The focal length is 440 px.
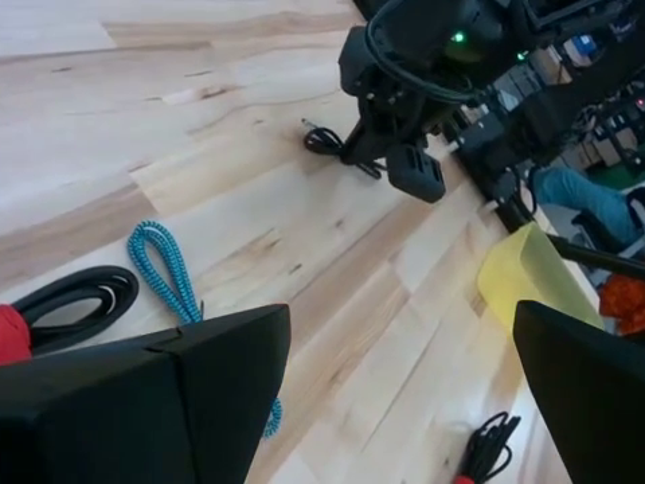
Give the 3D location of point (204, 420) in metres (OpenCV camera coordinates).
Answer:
(-0.018, 0.027, 0.067)

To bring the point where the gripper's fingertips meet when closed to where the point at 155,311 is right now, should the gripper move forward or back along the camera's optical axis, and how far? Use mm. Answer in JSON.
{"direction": "forward", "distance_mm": 169}

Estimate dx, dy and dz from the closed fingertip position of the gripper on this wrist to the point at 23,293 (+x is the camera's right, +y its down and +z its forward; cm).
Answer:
(-17.5, 0.7, 13.2)

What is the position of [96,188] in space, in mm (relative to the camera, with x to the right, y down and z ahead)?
(-143, -34, 288)

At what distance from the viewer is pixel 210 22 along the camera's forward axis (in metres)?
0.42

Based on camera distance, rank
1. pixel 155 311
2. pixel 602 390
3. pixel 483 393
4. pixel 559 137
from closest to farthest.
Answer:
pixel 602 390 < pixel 155 311 < pixel 483 393 < pixel 559 137

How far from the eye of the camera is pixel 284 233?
1.220ft

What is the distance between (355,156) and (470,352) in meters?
0.25

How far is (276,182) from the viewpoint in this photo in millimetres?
391

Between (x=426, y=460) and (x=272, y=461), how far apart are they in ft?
0.50

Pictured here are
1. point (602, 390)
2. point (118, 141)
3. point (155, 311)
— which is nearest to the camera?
point (602, 390)

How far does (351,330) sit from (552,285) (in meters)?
0.35

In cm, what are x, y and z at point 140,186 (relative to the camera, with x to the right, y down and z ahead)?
(-12.3, -3.8, 30.8)

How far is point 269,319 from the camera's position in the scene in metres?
0.10

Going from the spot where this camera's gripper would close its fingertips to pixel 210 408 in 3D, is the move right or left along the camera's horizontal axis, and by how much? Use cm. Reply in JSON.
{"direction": "left", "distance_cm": 3.7}

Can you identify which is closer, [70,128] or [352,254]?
[70,128]

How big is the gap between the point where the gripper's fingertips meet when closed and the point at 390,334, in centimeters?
30.3

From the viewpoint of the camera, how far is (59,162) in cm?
28.1

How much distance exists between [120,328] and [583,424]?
0.25 meters

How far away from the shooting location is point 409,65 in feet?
1.02

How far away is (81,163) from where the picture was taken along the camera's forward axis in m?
0.29

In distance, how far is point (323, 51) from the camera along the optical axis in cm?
53.4

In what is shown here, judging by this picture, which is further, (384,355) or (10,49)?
(384,355)

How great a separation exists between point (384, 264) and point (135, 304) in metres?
0.24

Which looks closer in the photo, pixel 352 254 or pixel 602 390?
pixel 602 390

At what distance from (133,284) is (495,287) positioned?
0.42 meters

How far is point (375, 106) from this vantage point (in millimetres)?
365
